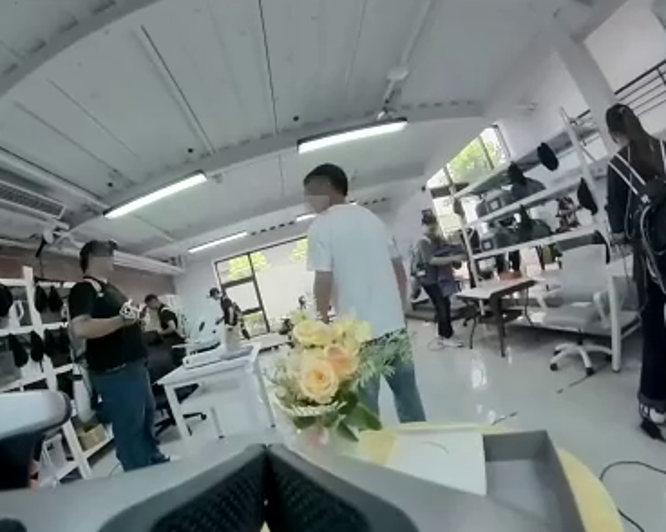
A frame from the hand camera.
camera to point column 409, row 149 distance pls 434.1 cm
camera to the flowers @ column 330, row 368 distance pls 24.9 cm
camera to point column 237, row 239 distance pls 493.9 cm
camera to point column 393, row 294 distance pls 135.5 cm
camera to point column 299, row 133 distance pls 300.3 cm
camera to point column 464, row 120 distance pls 348.2 cm
